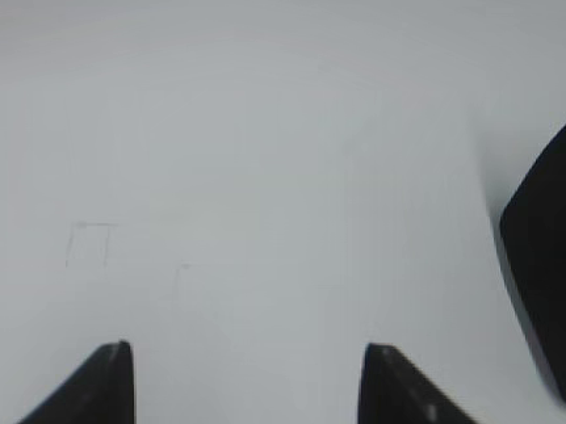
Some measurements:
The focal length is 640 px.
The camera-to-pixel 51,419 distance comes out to nine centimetres.
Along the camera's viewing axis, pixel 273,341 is twenty-nine centimetres out.
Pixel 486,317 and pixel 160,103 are twenty-two centimetres apart.
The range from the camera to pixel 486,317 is thirty-one centimetres.
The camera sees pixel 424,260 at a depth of thirty-three centimetres.
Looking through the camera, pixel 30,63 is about forty-one centimetres away.
